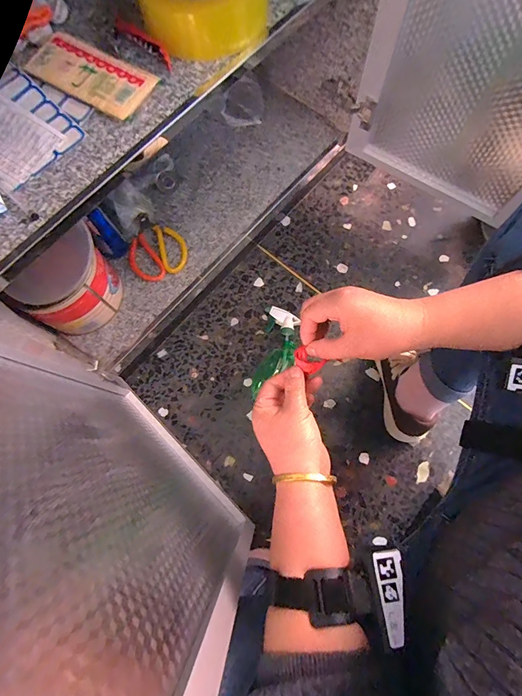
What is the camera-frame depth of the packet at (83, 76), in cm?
40.8
